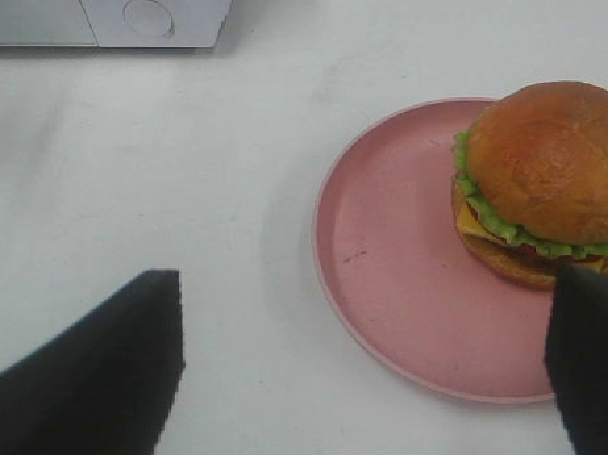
the round pink plate near [391, 264] side-to-side offset from the gripper axis: Right by 2.1 centimeters
the burger near [563, 176] side-to-side offset from the gripper axis: Right by 10.3 centimeters
the round pink plate near [391, 264] axial distance ahead of gripper: 24.6 centimeters
